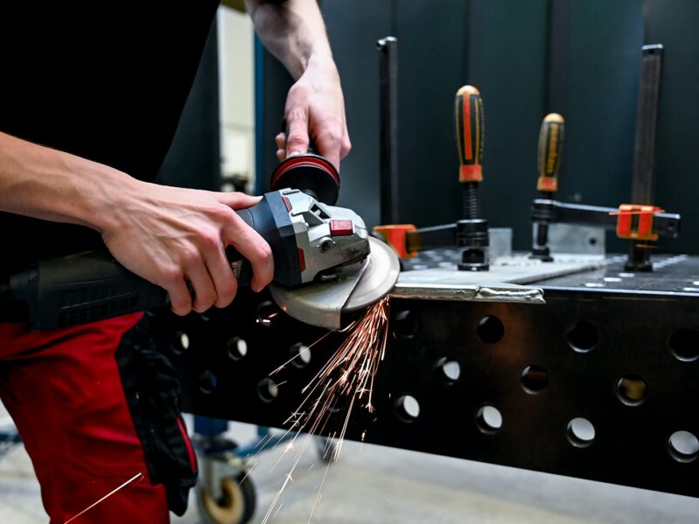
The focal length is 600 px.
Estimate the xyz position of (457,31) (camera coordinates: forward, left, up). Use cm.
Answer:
(236, -42, 91)

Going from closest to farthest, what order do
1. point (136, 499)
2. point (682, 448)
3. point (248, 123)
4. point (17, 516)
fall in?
point (136, 499) → point (17, 516) → point (682, 448) → point (248, 123)

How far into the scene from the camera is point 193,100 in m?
2.83

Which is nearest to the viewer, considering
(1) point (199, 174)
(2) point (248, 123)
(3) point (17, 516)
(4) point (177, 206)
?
(4) point (177, 206)

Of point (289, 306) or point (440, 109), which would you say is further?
point (440, 109)

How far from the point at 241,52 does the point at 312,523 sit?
4457mm

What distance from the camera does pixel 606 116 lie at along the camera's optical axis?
2.10 metres

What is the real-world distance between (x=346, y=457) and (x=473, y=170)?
1135 mm

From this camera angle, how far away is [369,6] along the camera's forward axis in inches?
95.2

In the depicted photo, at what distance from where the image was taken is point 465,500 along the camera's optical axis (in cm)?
164

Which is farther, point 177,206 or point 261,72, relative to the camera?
point 261,72

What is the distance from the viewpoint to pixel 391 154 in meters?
1.49

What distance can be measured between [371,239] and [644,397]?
414mm

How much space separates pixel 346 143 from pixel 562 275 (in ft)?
1.50

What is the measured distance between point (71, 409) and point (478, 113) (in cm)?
92

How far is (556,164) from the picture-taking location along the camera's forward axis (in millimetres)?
1497

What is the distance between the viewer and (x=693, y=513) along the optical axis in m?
1.51

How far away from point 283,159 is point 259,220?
231mm

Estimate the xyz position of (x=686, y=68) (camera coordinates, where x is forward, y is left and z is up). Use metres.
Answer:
(1.96, -1.11, 0.64)

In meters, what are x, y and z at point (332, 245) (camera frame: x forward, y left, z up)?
(0.74, 0.02, 0.02)

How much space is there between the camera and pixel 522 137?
228 cm

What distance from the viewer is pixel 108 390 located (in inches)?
38.2

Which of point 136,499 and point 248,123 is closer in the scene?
point 136,499
